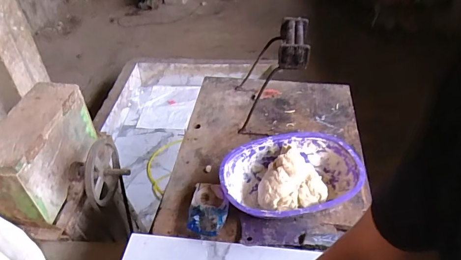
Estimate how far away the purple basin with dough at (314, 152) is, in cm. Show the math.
Edges: (221, 189), (361, 159)
Actual size ≈ 32.0 cm
Apparent size = sqrt((361 - 221)^2 + (189 - 159)^2) = 143 px
Focal length ≈ 340 px
Depth = focal length * actual size / apparent size = 340 * 32.0 / 143 = 76.1 cm
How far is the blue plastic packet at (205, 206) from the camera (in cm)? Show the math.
Edges: (208, 183), (208, 236)
Actual size ≈ 11.5 cm
Apparent size = 236 - 183 = 53 px
Depth = focal length * actual size / apparent size = 340 * 11.5 / 53 = 73.8 cm
